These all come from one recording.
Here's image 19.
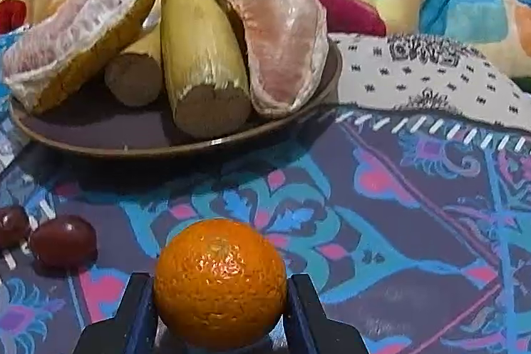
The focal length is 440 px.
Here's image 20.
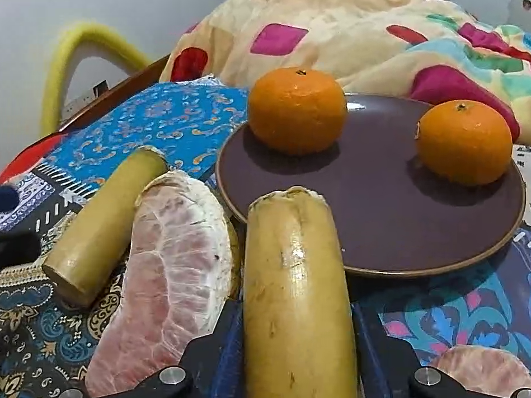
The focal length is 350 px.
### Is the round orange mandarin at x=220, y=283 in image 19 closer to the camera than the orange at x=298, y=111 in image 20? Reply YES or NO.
YES

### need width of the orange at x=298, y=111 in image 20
approximately 6.3 cm

